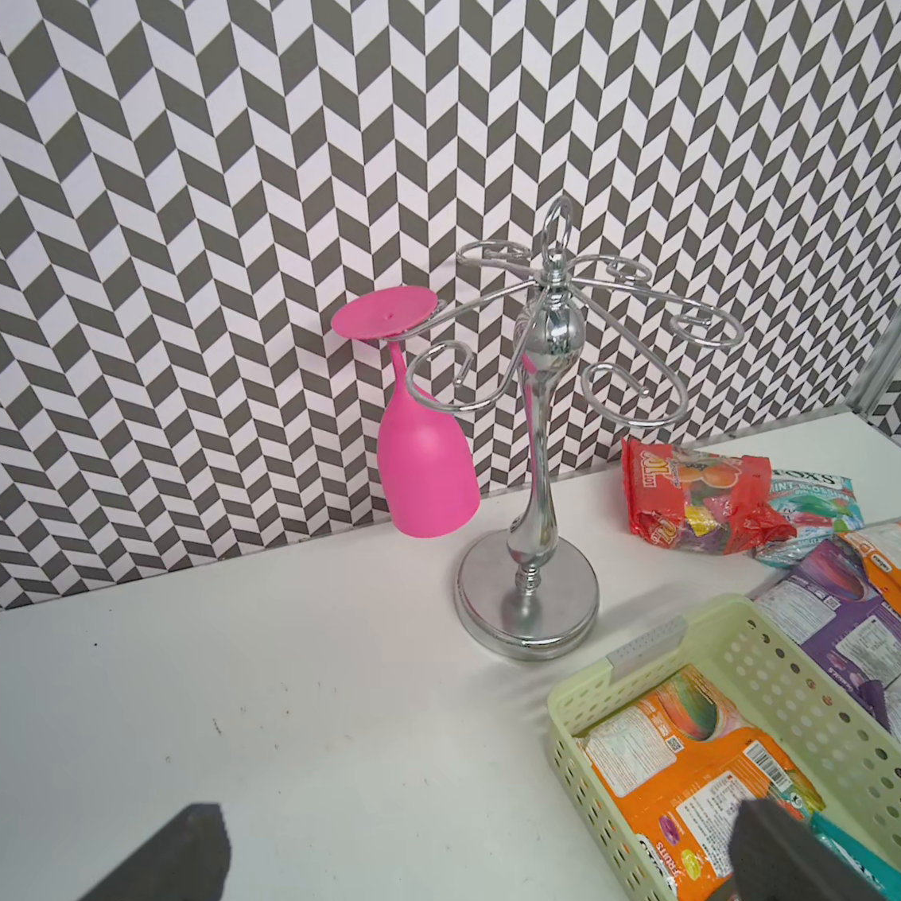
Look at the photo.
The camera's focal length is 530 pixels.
> Say how far the tool tip is from the basket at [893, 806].
Options: 444 millimeters | 251 millimeters
444 millimeters
> Should the TCP slide left or right to align with the orange candy bag at [681, 760]?
Options: left | right
right
> Is the orange candy bag at [681, 760] still farther away than 200 millimeters along the line the tool tip is pointing?
Options: No | Yes
Yes
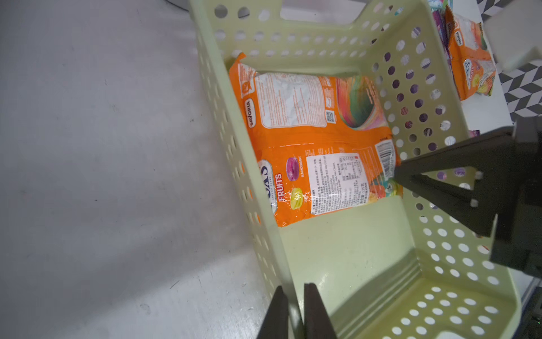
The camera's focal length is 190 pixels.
> Say how far the tool tip is from the basket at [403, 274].
Options: 201 millimeters | 141 millimeters | 289 millimeters | 98 millimeters
201 millimeters
> Should the TCP slide left or right to align with the orange candy bag at [319, 130]?
Options: right | left
right
> Is the orange candy bag at [319, 130] still farther away than 70 millimeters along the line the tool tip is pointing?
Options: No | Yes
Yes
